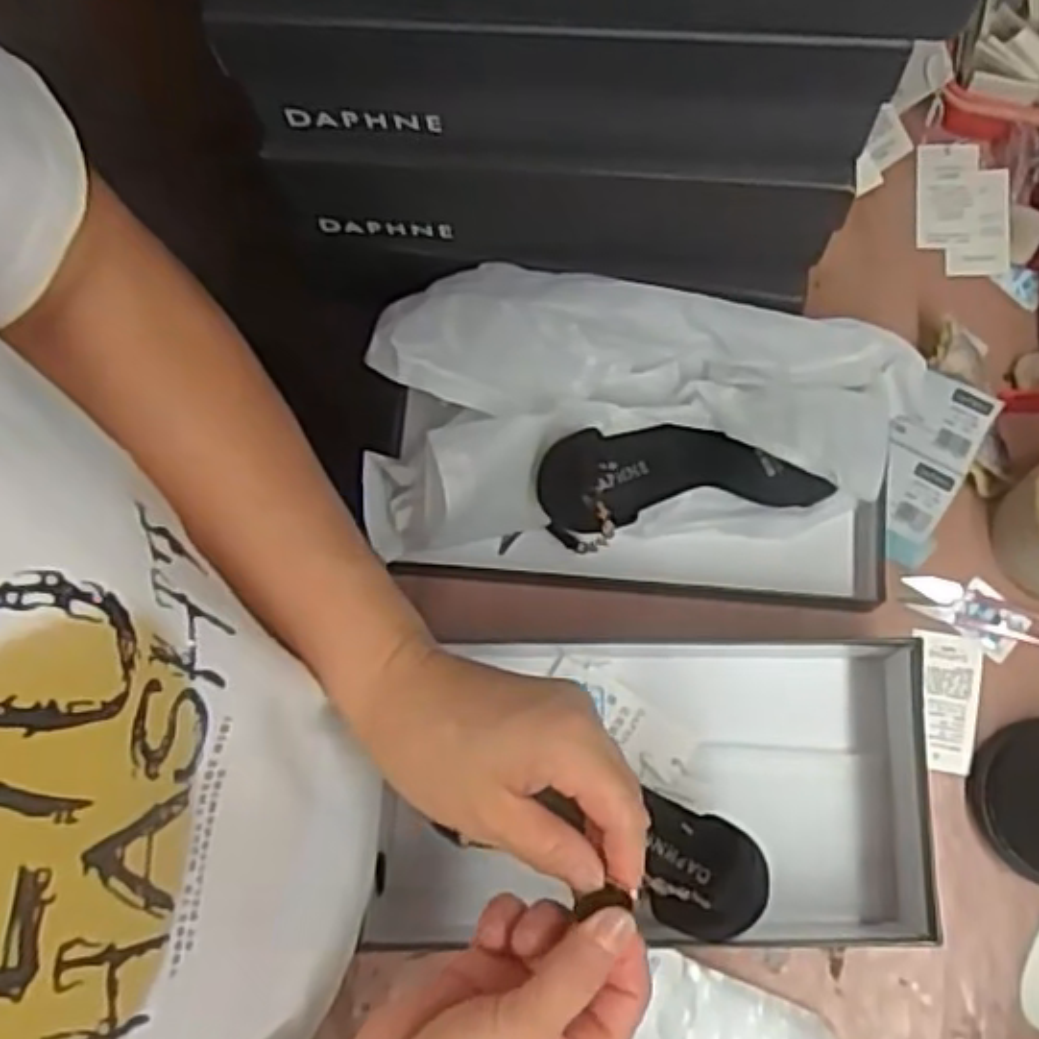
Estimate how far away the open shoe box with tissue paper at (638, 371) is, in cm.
64.3
